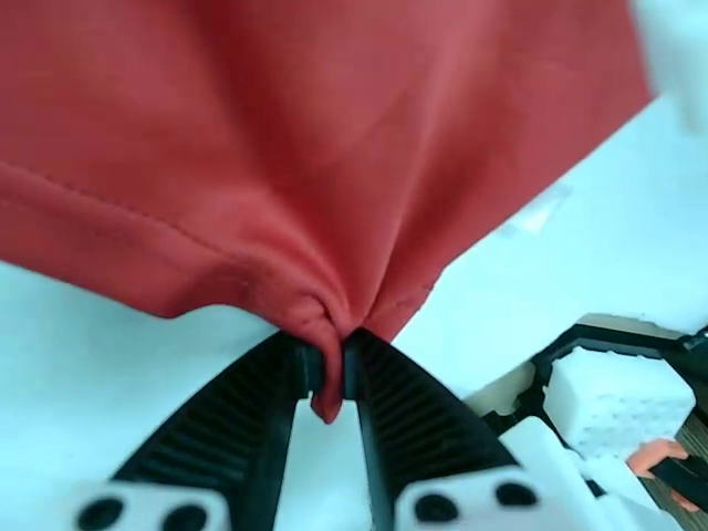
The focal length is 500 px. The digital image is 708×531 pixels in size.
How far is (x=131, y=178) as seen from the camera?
94mm

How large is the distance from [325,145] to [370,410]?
0.05 m

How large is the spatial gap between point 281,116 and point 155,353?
0.220 feet

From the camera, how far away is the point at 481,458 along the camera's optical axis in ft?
0.28

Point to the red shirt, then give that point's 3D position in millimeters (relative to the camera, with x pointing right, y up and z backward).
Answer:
[311,165], at (-9, 20, -102)

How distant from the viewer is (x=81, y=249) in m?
0.10

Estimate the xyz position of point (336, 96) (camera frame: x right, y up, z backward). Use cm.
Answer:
(-0.3, 3.1, -9.3)

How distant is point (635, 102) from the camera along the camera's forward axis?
11.2 cm

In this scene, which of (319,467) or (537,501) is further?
(319,467)

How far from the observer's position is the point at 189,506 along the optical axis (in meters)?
0.07

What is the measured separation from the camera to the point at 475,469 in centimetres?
8.2

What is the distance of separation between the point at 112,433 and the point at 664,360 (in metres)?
0.18

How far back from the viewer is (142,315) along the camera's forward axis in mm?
114

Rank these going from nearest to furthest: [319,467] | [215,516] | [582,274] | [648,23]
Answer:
[215,516]
[648,23]
[582,274]
[319,467]

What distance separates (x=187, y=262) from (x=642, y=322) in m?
0.15

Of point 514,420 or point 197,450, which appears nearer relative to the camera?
point 197,450

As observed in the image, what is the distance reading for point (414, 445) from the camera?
88 millimetres

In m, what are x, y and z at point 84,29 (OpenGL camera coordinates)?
(-0.042, 0.037, -0.079)
